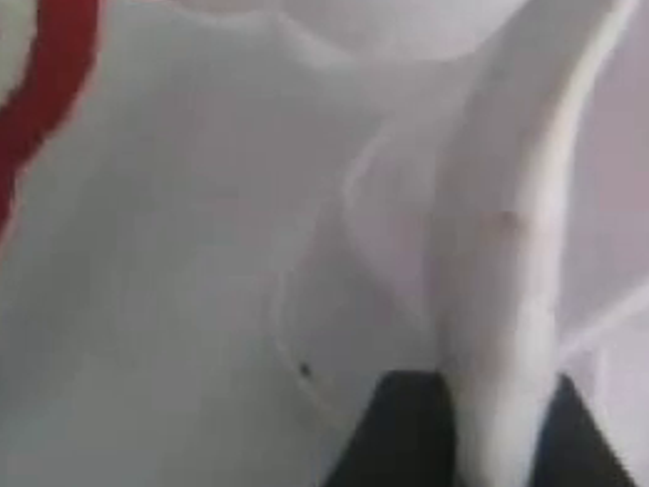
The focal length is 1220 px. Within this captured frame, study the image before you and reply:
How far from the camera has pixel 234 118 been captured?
0.25 meters

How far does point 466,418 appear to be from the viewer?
105mm

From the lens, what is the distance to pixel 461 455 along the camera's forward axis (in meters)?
0.10

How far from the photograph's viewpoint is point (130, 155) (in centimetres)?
25.7

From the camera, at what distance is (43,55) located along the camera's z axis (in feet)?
0.88

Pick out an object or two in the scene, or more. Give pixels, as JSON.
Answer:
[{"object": "shirt", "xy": [540, 195]}]

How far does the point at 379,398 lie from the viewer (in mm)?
112

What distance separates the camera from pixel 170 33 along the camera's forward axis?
262mm
